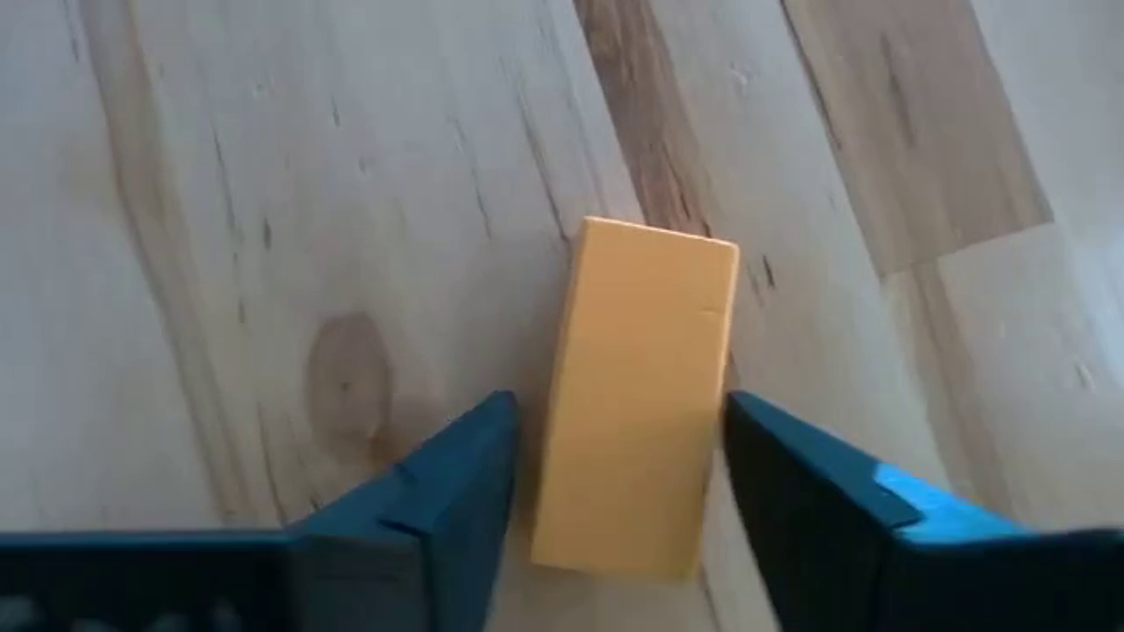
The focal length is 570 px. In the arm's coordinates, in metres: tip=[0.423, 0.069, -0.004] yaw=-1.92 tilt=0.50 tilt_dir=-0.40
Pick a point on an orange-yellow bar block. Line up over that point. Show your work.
Orange-yellow bar block: pixel (634, 422)
Spot straight below the gripper: (627, 414)
Offset right in the picture: about -0.001 m
Offset up in the picture: about -0.001 m
Picture right, in the arm's axes = (cos(yaw), sin(yaw)) = (cos(-1.92), sin(-1.92)) = (-0.342, -0.940)
Picture up, in the arm's axes = (-sin(yaw), cos(yaw)) = (0.940, -0.342)
Move = offset right * picture right + offset up * picture up = -0.001 * (-0.342, -0.940) + (-0.001) * (0.940, -0.342) = (-0.001, 0.001) m
Goal = tip + move = (0.423, 0.069) + (-0.001, 0.001) = (0.422, 0.070) m
Length of the move = sqrt((-0.001)^2 + 0.001^2) = 0.001 m
Lined up to begin with (within 0.02 m)? 0.001 < 0.02, so yes
